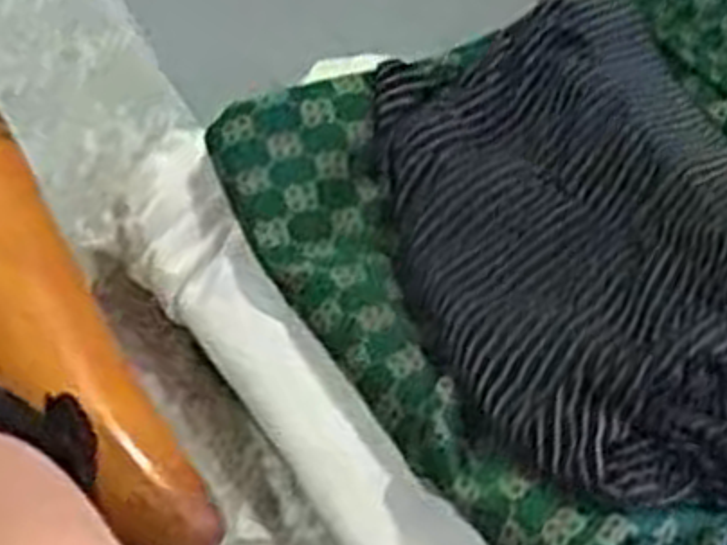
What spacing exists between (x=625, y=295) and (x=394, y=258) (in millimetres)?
94

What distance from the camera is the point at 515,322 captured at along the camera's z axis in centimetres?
47.3

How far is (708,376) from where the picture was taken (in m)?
0.433

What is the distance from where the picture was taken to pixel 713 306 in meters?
0.453

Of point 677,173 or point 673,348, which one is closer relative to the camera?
point 673,348

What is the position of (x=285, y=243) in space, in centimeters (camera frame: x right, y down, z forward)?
(-2.9, -1.1, 52.5)

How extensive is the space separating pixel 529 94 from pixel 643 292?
0.120 metres

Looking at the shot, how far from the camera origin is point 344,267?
51.4 centimetres

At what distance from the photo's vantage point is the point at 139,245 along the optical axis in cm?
55.1

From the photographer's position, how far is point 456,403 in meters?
0.453

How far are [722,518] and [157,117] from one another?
14.84 inches

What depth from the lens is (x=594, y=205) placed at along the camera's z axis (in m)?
0.513

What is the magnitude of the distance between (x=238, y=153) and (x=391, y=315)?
0.094 m

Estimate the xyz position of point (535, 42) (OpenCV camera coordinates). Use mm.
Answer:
(73, -98, 562)

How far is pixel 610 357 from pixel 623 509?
56mm

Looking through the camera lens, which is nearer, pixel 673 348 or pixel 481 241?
pixel 673 348

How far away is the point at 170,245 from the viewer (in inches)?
21.78

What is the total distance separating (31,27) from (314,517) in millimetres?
364

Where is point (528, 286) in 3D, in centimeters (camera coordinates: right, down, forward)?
(6.0, 0.6, 48.8)

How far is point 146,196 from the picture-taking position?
0.553m
